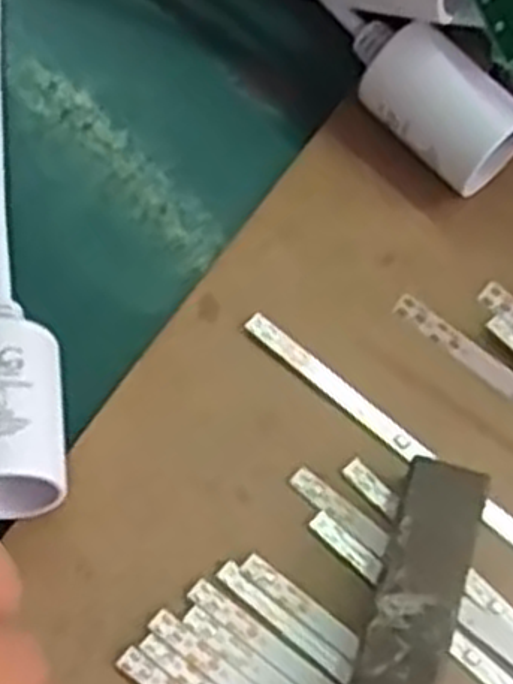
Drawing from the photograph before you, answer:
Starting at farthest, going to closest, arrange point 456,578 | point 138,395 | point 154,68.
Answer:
point 154,68 → point 138,395 → point 456,578

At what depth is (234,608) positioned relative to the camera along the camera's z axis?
0.862 feet

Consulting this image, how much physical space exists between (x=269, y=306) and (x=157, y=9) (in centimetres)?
11.0

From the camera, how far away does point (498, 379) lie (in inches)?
10.93

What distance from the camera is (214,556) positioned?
267 millimetres

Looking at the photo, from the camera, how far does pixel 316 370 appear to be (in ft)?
0.96

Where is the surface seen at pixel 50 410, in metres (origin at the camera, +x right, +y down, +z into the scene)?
(-0.050, 0.017, 0.262)

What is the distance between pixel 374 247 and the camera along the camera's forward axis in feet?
1.01

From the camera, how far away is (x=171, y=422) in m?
0.28

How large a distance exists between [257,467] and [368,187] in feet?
0.29

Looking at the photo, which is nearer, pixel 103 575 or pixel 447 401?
pixel 103 575

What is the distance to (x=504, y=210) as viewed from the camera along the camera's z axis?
1.047 ft

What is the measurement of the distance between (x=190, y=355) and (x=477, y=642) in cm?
10.5

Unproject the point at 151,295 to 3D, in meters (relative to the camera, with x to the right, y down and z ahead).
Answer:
(-0.029, -0.012, 0.303)

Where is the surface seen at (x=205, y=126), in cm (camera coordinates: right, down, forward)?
(-1.5, -6.2, 32.7)

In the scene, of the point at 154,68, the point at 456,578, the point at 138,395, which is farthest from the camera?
the point at 154,68

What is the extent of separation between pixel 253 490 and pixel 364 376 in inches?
1.77

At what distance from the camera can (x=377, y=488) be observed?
0.919 feet

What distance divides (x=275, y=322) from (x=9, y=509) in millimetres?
87

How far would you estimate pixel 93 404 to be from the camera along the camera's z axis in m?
0.29

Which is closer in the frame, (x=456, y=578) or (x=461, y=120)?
(x=456, y=578)

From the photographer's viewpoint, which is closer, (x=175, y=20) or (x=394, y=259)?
(x=394, y=259)

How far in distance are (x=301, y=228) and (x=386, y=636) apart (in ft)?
0.39
